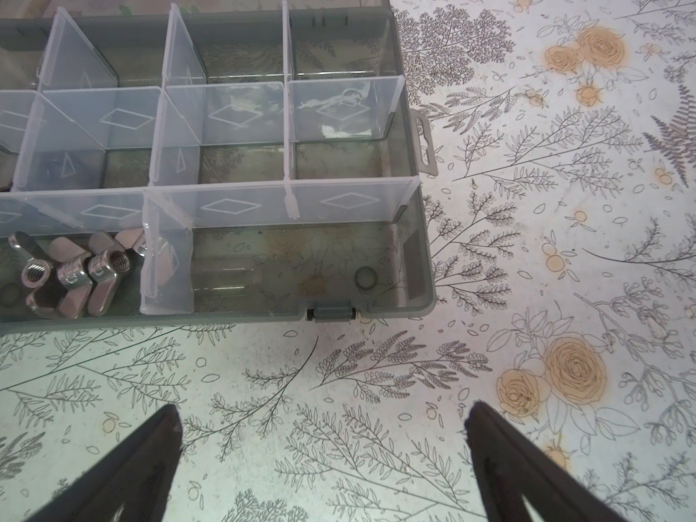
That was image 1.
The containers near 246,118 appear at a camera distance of 19.4 cm.
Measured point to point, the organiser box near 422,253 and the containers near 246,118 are 14.4 cm apart.
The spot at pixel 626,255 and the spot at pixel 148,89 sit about 33.3 cm from each other.
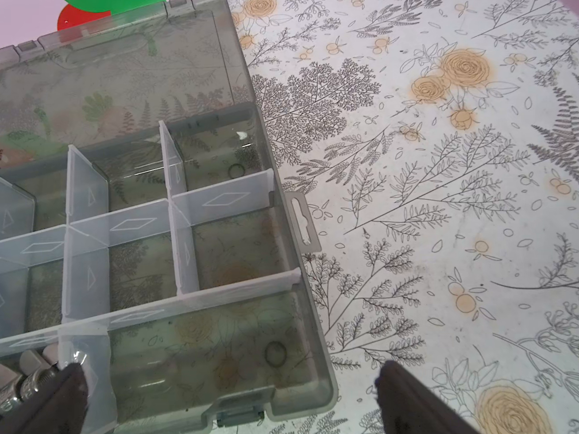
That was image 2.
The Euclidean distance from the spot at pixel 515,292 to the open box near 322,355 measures 14.9 cm.
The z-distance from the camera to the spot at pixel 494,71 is 30.7 cm.
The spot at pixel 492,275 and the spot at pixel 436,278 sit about 3.6 cm from each other.
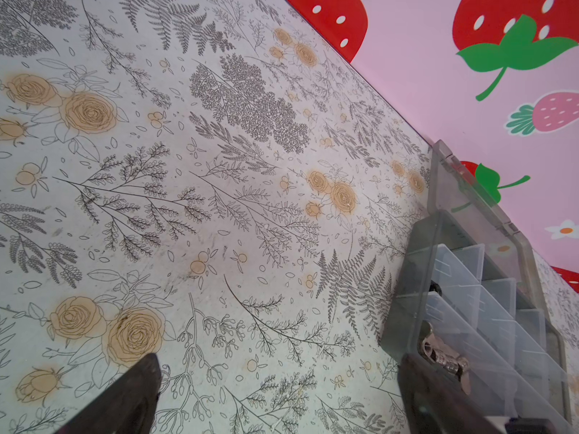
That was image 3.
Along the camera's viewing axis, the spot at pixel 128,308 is 18.1 cm out.
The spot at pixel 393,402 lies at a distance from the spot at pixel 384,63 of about 49.0 cm.
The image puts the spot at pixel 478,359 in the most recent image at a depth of 30.5 cm.
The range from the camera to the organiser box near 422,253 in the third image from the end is 16.4 cm.
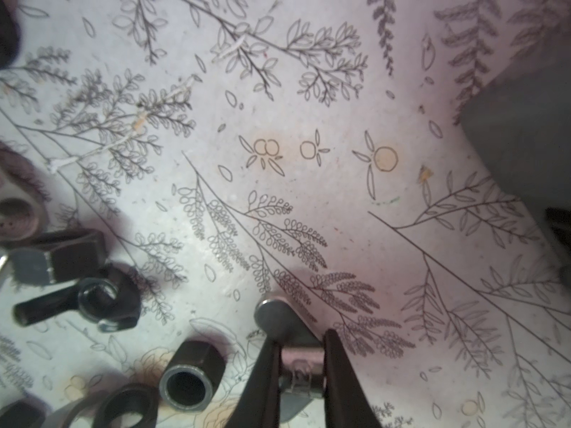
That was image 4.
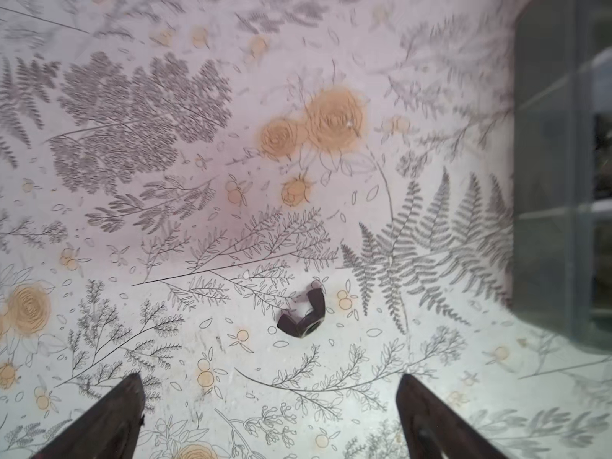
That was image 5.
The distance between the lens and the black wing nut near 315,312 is 17.4 cm.
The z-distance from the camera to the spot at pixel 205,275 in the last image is 18.7 cm.
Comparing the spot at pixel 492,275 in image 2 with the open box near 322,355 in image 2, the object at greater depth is the spot at pixel 492,275 in image 2.
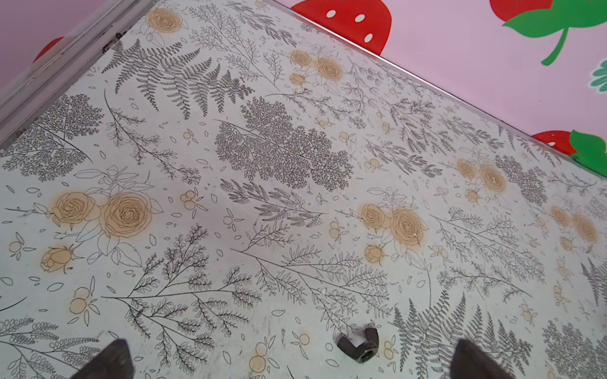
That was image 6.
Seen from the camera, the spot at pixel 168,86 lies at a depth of 34.7 cm.
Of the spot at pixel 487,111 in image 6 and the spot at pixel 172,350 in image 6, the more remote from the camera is the spot at pixel 487,111 in image 6.
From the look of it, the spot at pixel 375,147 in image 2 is 27.6 cm from the camera.
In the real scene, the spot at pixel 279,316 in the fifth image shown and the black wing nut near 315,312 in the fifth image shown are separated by 3.0 cm, point to point.
